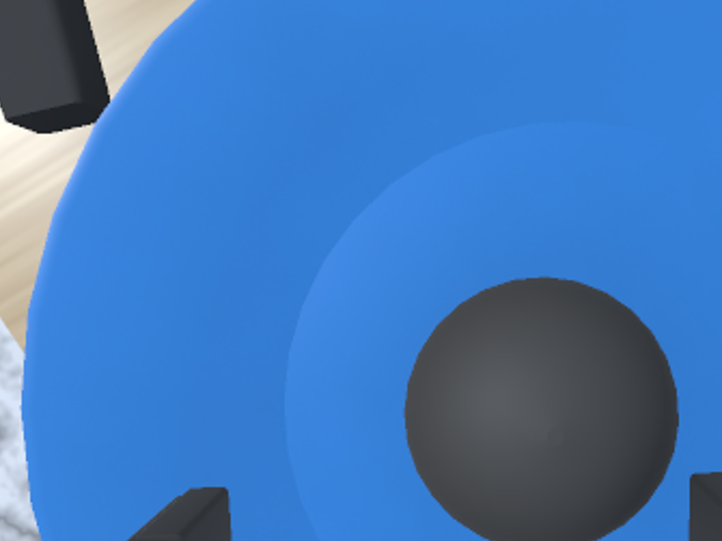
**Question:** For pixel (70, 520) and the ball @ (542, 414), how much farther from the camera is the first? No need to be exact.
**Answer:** 5 cm

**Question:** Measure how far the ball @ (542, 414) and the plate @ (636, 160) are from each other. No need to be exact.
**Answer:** 8 cm

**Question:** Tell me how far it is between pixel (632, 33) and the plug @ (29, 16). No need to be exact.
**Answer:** 13 cm

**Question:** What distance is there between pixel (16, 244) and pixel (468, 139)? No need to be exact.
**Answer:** 11 cm

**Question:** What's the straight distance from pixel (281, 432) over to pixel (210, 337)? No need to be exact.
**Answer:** 3 cm

